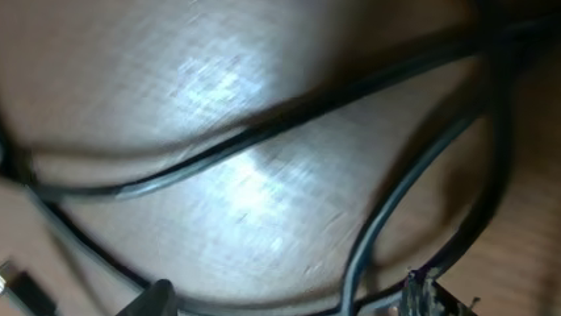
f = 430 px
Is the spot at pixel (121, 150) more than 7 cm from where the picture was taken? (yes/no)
yes
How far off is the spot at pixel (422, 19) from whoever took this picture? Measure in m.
0.089 m
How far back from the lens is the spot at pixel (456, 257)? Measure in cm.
11.7 cm
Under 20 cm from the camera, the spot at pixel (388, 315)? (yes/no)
yes
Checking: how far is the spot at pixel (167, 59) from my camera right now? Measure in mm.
107 mm
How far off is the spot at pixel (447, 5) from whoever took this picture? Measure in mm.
87 mm
